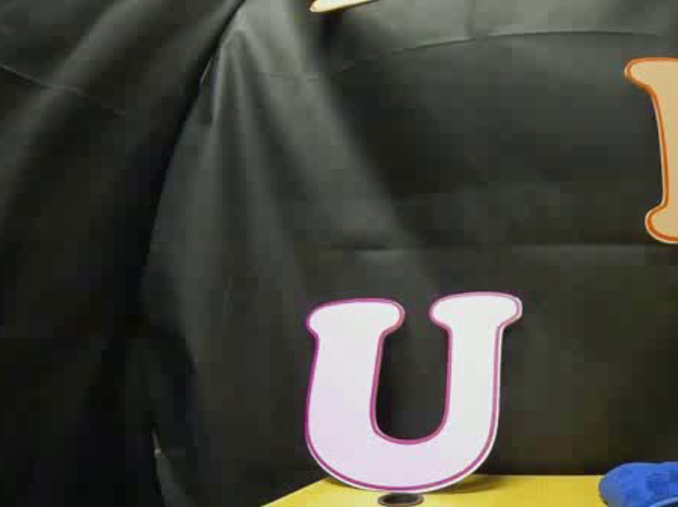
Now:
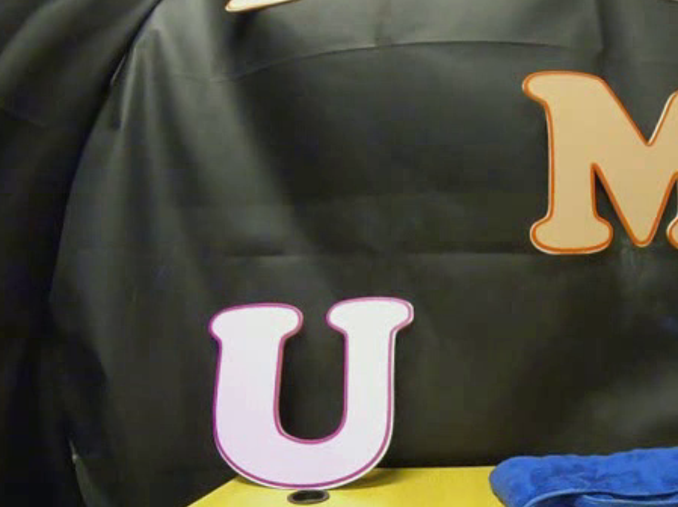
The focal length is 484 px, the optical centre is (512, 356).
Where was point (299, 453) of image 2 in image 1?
[395, 454]
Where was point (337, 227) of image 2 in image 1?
[440, 220]
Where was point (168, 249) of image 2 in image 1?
[263, 243]
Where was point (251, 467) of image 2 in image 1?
[342, 467]
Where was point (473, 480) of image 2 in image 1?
[581, 488]
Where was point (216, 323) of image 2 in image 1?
[313, 319]
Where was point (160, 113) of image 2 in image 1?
[253, 110]
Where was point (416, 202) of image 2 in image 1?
[523, 193]
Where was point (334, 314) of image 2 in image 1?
[437, 309]
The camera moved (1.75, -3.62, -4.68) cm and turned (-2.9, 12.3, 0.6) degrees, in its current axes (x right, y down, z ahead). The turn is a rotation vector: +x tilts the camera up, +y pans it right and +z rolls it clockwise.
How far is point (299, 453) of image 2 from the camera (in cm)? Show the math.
Same point in image 1: (395, 454)
Lens distortion: too large to triangulate
Estimated depth ≈ 62.2 cm
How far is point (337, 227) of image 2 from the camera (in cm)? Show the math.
Same point in image 1: (440, 220)
Lens distortion: too large to triangulate
Estimated depth ≈ 67.5 cm
